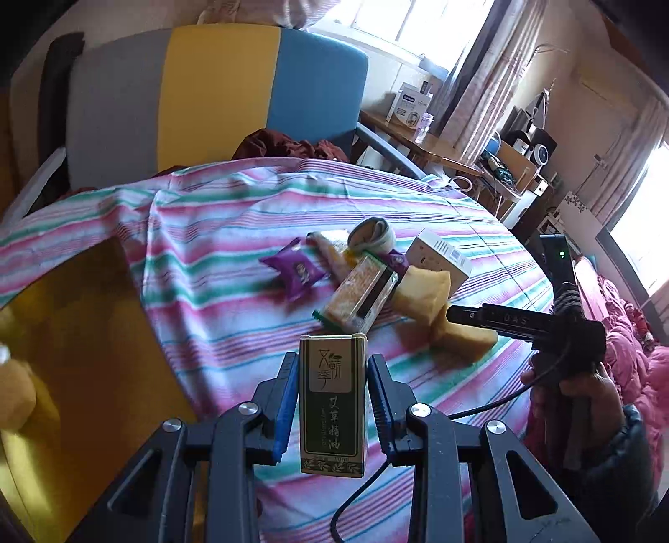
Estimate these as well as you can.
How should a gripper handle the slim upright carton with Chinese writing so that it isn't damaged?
Squeeze it gently by its sides so the thin card isn't crushed.
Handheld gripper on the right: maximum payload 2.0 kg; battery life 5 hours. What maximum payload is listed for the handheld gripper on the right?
2.0 kg.
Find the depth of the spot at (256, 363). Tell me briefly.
Estimated at 215 mm.
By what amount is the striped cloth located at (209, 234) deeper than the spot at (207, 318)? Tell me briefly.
About 62 mm further away.
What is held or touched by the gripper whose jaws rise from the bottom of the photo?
A small green and cream box with Chinese writing is between its jaws.
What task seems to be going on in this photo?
Someone seems to be using grippers to pick up small items from a cloth-covered surface.
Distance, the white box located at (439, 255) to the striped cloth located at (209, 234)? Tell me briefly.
Approximately 312 mm.
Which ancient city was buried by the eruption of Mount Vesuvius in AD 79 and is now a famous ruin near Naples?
Pompeii was buried by that eruption.
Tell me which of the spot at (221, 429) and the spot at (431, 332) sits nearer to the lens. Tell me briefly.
The nearer one is the spot at (221, 429).
